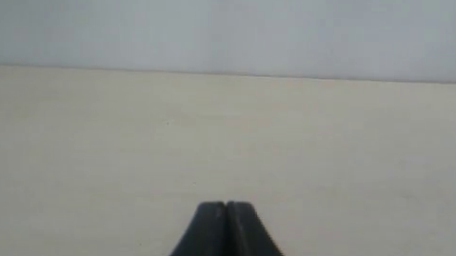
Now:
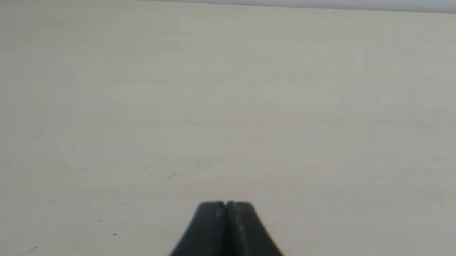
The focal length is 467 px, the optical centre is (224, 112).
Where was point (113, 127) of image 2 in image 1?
[110, 202]
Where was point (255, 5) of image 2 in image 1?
[250, 76]
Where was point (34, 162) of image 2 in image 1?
[30, 240]
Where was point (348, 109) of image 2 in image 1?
[341, 184]
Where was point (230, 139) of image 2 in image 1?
hidden
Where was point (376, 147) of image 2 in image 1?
[369, 224]
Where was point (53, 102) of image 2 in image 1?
[51, 177]
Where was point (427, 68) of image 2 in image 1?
[417, 140]
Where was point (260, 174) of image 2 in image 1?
hidden
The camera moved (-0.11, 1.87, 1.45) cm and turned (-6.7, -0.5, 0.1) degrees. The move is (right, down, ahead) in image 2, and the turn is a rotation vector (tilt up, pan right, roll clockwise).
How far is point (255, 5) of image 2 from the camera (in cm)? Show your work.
Same point in image 1: (250, 76)
Lens distortion: small
With the camera's turn undone = (250, 76) rotated by (6.7, 0.5, -0.1) degrees = (254, 20)
Shift in y = 20 - 5 = 15 px
Pixels from centre = 20 - 112 = -92 px
Depth = (focal length * move down - pixels from centre * move ahead) / shift = (467 * 1.87 - (-92) * 1.45) / 15 = (873.29 - (-133.4)) / 15 = 1006.69 / 15 = 67.1 cm
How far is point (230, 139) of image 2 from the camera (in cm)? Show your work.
Same point in image 1: hidden, so can't triangulate
Depth ≈ 41.7 cm
